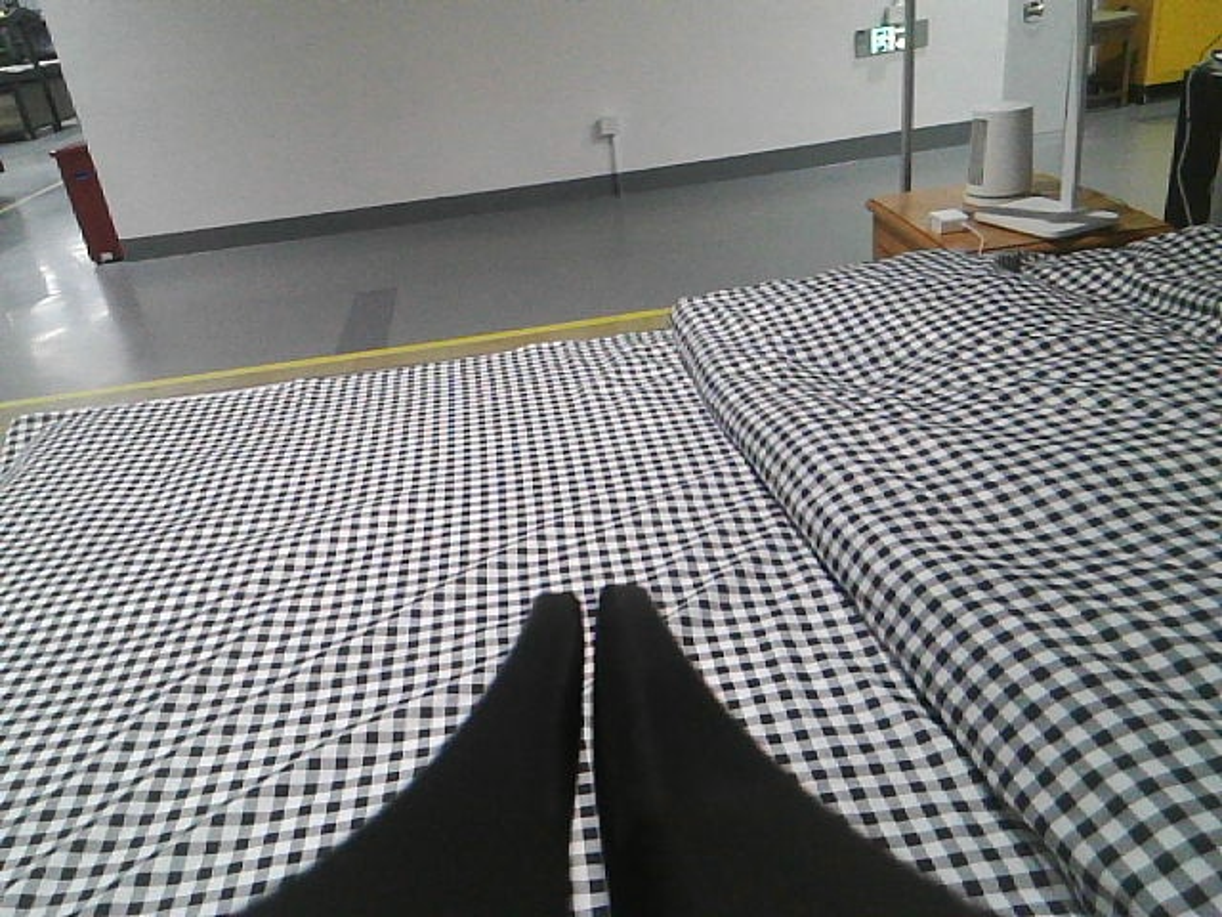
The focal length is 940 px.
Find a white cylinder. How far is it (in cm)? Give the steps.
Position in the image: (999, 167)
Edges: (998, 104), (998, 199)
Size in the image = 199 - 104 = 95 px
Actual size: about 18.5 cm
Distance from the camera = focal length * actual size / size in the image = 940 * 18.5 / 95 = 183.1 cm
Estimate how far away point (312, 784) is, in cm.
72.1
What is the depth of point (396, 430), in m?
1.30
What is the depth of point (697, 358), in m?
1.30
